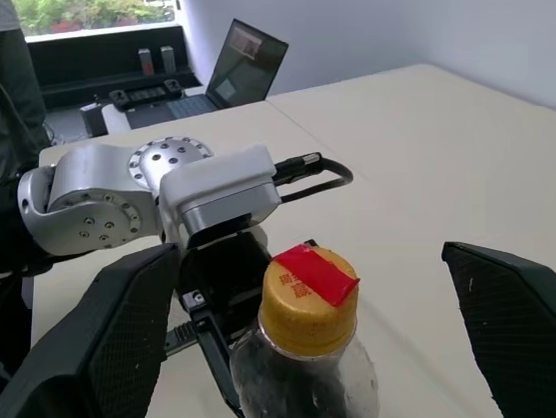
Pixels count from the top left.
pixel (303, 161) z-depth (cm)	20.5
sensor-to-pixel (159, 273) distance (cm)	8.7
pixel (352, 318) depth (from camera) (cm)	10.9
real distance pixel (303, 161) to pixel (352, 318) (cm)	11.1
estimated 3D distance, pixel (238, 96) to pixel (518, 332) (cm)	101.2
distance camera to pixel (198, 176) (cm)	15.9
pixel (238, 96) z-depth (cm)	102.4
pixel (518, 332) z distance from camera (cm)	7.4
